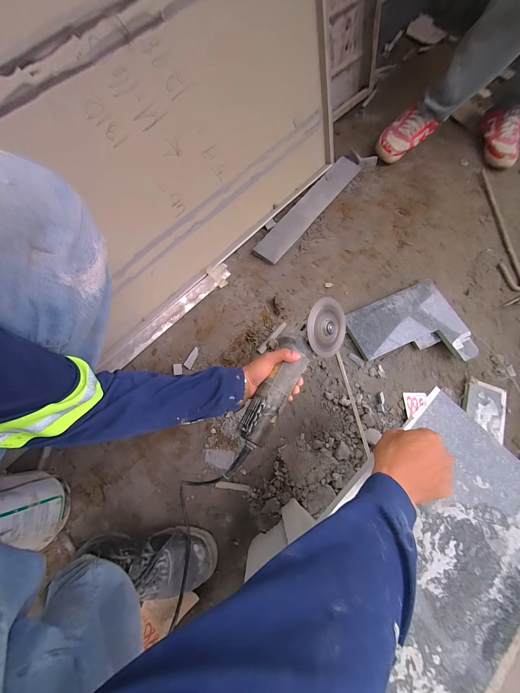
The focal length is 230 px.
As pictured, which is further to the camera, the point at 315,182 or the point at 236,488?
the point at 315,182

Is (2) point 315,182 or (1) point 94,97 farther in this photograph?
(2) point 315,182

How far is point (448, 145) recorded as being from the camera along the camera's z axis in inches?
31.18

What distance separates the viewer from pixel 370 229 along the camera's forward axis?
2.401 feet

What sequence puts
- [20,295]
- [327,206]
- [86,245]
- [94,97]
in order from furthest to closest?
1. [327,206]
2. [94,97]
3. [86,245]
4. [20,295]

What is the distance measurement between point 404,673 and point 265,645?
1.065 feet

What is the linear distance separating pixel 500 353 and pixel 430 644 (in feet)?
2.15

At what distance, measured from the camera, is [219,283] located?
65.2cm

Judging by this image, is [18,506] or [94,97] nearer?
[94,97]

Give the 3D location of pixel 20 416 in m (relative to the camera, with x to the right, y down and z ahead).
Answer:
(-0.227, 0.067, 0.220)

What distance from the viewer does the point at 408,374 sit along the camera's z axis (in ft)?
2.04

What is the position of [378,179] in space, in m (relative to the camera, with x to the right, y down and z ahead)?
(0.396, -0.561, 0.780)

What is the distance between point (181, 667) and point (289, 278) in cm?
68.7

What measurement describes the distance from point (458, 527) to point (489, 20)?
1.08 m

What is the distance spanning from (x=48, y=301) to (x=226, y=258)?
534mm

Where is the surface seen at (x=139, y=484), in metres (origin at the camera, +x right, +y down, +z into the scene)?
(-0.277, 0.318, 0.536)

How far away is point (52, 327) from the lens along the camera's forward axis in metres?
0.23

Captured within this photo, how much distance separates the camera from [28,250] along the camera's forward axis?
0.606 ft

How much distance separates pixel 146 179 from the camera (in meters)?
0.47

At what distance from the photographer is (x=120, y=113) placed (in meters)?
0.40

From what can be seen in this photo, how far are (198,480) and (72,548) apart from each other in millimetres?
288

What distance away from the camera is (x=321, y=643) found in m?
0.15

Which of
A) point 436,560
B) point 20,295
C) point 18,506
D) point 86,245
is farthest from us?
point 18,506
